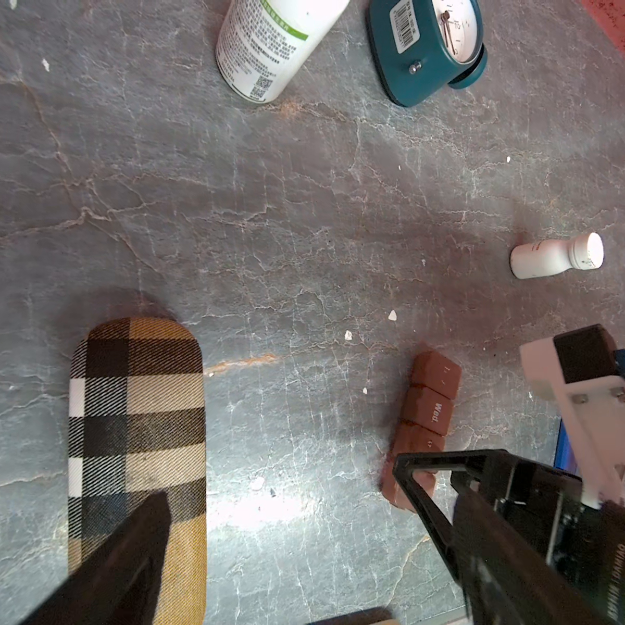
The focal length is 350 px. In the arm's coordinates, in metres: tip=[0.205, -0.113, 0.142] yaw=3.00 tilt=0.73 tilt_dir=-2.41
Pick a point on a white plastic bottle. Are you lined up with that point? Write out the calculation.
White plastic bottle: at (549, 257)
Where the gripper would land if lowered vertically: (208, 429)
Gap right in the image ≈ 0.332 m
Gap up in the image ≈ 0.117 m
Image right, in the arm's axes = (cos(yaw), sin(yaw)) = (cos(3.00), sin(3.00)) = (-0.990, 0.141)
Image up, in the arm's axes = (-sin(yaw), cos(yaw)) = (-0.141, -0.990)
Move = gap right × image right + gap up × image up = 0.332 × (-0.990, 0.141) + 0.117 × (-0.141, -0.990) = (-0.345, -0.069) m
Goal = tip + move = (0.205, -0.113) + (-0.345, -0.069) = (-0.140, -0.182) m
Distance to move = √((-0.345)² + (-0.069)²) = 0.352 m
Lined up (within 0.02 m)? 0.352 ≥ 0.02, so no
